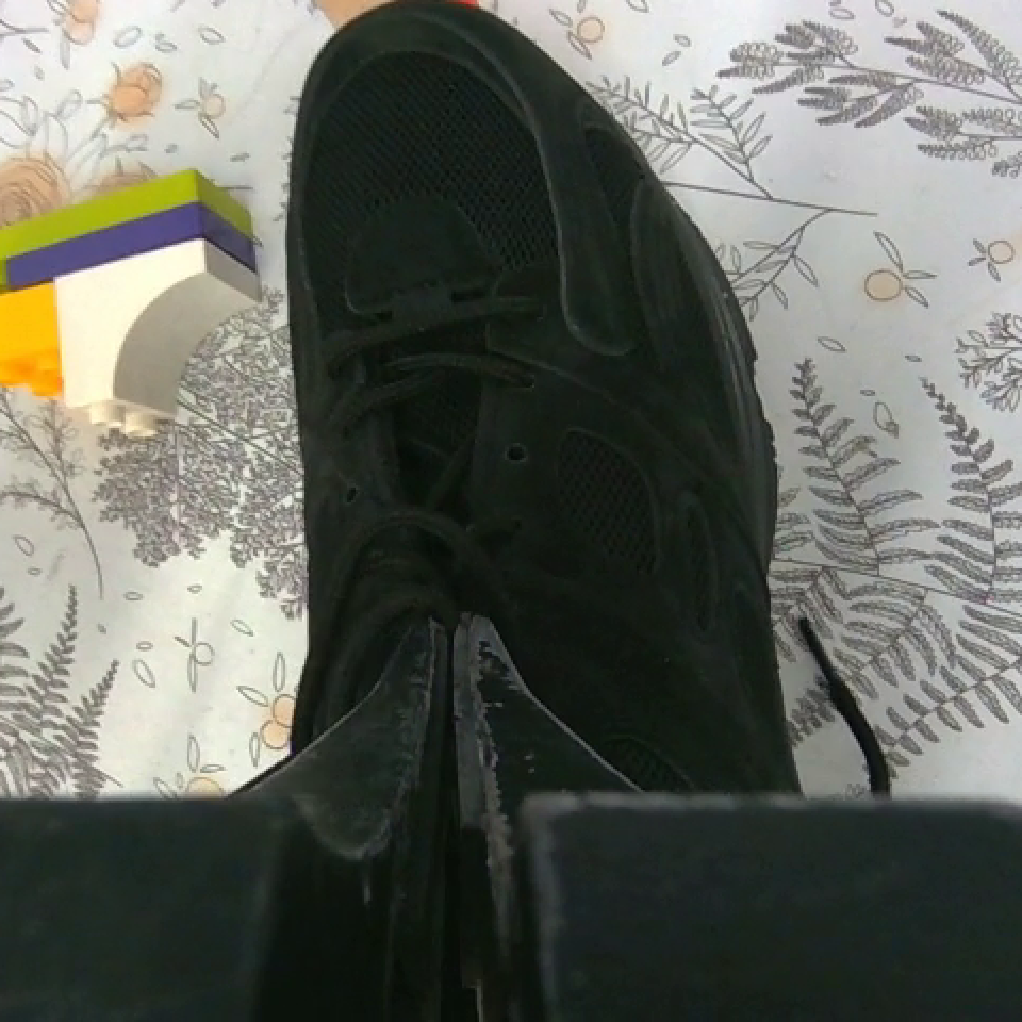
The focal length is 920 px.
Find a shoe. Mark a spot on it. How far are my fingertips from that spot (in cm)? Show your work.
Where the fingertips would meet: pixel (453, 635), depth ≈ 14.9 cm
Shoe: pixel (533, 431), depth ≈ 17.0 cm
Ahead = object depth - fingertip depth = 17.0 - 14.9 = 2.1 cm
Right of the fingertips ≈ 1.5 cm
Down from the fingertips ≈ -3.5 cm
Distance = √(ahead² + right² + down²) = √(2.1² + 1.5² + (-3.5)²) = 4.3 cm
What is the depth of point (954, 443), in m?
0.224
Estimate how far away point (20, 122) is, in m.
0.305
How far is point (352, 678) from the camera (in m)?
0.157
